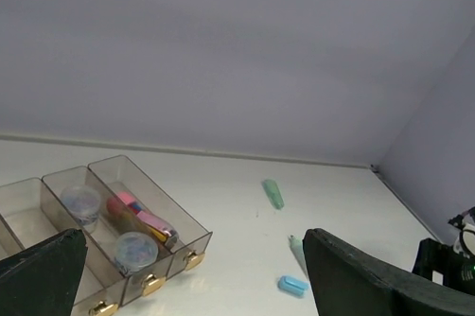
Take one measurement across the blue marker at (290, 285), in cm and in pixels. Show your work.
Real size ≈ 4.5 cm
Edges: (279, 280), (305, 291)
Size in the image = √((305 - 279)² + (291 - 280)²) = 28 px
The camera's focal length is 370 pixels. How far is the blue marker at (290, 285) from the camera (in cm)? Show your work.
Distance = focal length × real size / size in the image = 370 × 4.5 / 28 = 59.5 cm
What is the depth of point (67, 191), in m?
0.56
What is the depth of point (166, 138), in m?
0.84
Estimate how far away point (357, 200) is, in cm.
88.6
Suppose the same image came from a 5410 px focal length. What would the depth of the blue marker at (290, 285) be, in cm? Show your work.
Distance = focal length × real size / size in the image = 5410 × 4.5 / 28 = 869.5 cm
